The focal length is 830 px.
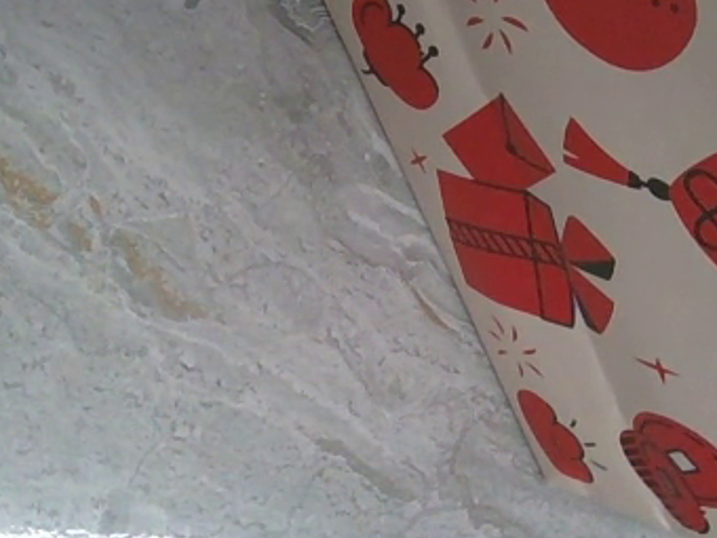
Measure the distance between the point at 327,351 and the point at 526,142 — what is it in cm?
9.3

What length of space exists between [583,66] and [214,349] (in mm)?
130

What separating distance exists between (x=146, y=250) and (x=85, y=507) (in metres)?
0.074

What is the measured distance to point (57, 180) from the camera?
218 millimetres

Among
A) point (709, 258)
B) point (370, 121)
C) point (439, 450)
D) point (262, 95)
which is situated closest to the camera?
point (709, 258)

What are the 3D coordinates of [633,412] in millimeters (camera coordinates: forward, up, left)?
(247, -42, -81)

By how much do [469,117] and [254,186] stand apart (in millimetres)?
67

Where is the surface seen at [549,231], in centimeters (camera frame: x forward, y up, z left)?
(23.2, 1.1, -5.3)

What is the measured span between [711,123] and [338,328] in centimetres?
13.4

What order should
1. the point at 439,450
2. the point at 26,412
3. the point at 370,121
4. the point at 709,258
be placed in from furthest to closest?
the point at 439,450
the point at 370,121
the point at 26,412
the point at 709,258

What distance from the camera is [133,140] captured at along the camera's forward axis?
0.747 feet

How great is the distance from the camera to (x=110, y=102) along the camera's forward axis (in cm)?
22.3

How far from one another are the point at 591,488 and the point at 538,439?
2.5cm

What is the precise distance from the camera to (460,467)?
0.301m

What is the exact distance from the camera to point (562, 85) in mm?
200

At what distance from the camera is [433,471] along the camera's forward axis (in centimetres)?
29.5

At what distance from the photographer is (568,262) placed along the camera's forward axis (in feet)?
0.766

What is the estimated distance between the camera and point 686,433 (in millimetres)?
232

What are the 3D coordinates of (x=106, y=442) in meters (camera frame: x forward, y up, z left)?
(0.232, -0.049, 0.071)

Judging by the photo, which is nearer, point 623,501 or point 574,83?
point 574,83

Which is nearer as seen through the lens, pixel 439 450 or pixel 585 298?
pixel 585 298

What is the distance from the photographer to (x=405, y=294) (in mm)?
281

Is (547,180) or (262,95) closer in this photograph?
(547,180)
